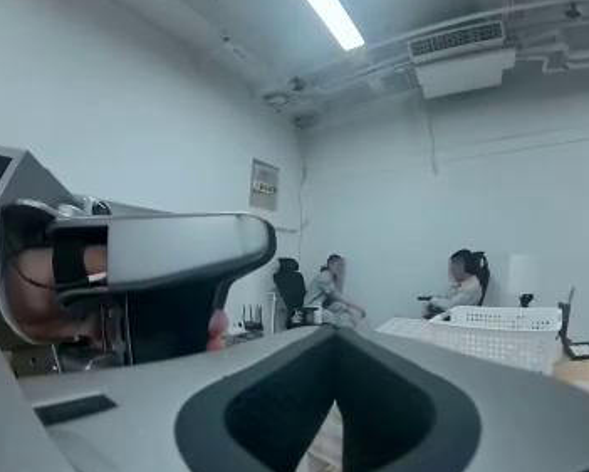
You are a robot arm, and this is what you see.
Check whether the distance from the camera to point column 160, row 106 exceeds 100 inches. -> no
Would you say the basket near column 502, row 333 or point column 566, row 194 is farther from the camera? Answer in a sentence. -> Checking the basket near column 502, row 333 against point column 566, row 194, the farther from the camera turns out to be point column 566, row 194.
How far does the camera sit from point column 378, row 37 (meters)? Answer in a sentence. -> Point column 378, row 37 sits 1.987 meters from the camera.
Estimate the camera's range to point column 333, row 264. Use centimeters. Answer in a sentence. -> From where the picture was taken, point column 333, row 264 is about 257.5 centimeters away.
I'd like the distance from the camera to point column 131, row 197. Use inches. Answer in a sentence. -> The depth of point column 131, row 197 is 68.1 inches.
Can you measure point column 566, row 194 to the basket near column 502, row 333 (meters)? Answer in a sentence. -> Measured in 3D, the distance from point column 566, row 194 to the basket near column 502, row 333 is 2.236 meters.
